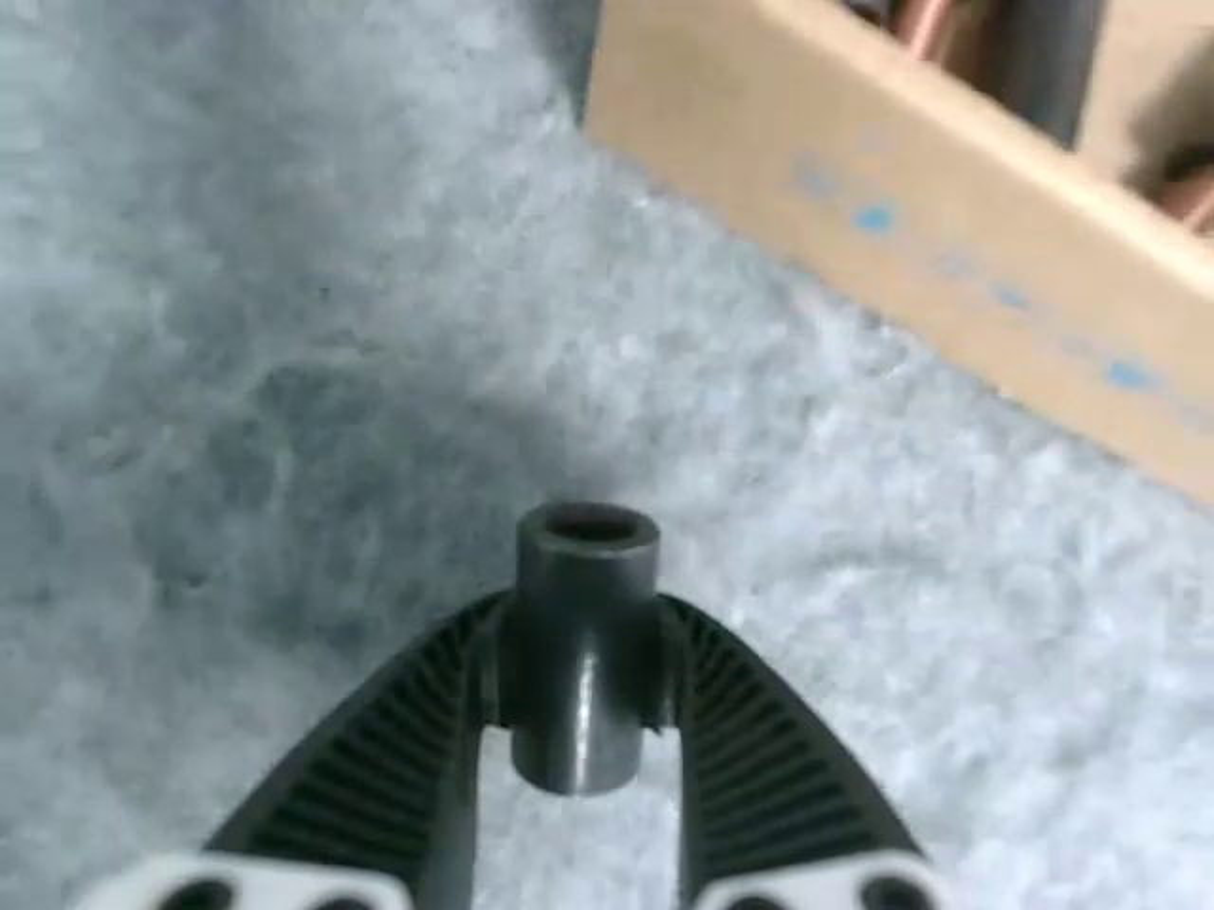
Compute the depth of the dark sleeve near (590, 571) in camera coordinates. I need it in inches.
4.1 inches
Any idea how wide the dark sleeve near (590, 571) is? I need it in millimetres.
23 millimetres
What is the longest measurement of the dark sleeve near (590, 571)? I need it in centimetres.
3.8 centimetres
